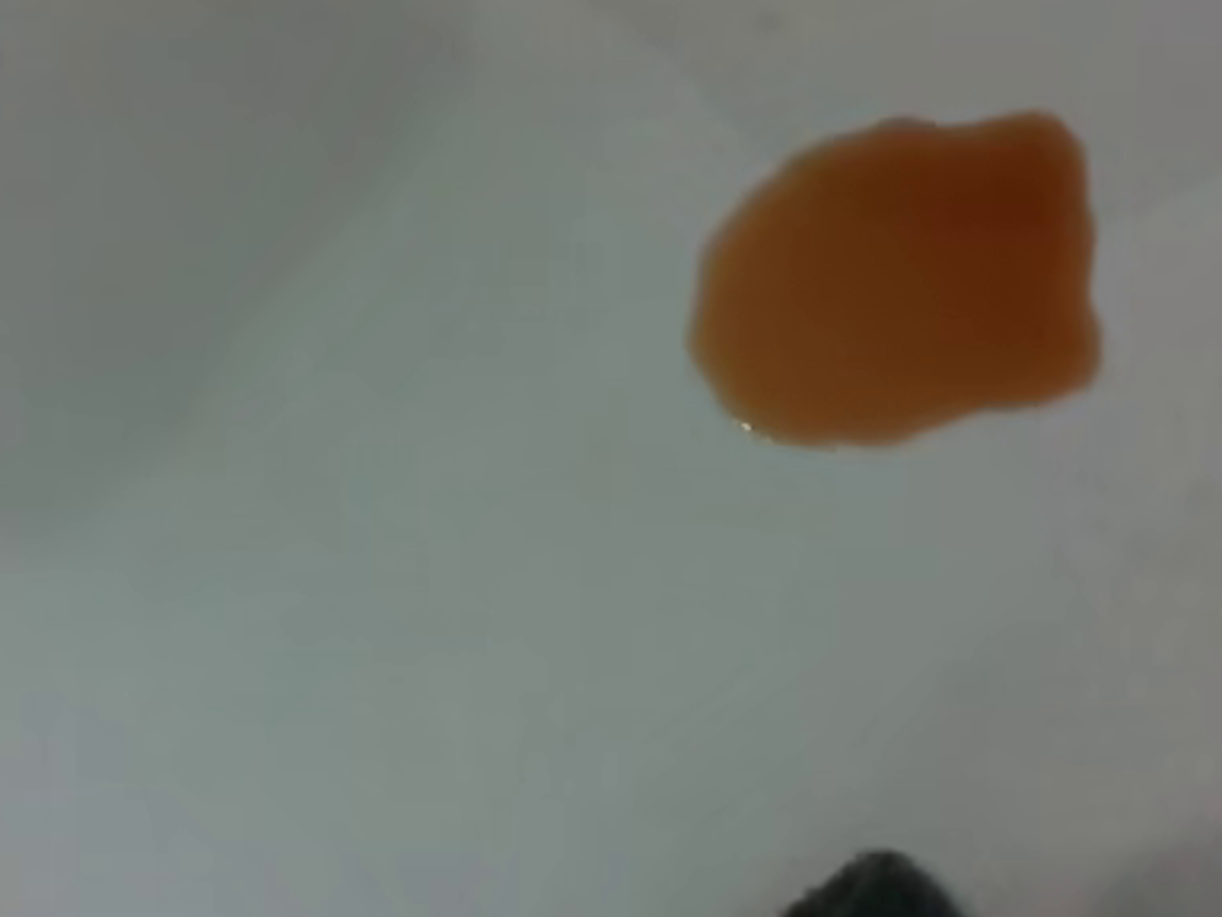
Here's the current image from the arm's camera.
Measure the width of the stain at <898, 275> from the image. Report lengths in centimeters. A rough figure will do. The stain at <898, 275>: about 5 centimeters.
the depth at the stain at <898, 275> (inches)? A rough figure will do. I'd estimate 9 inches.
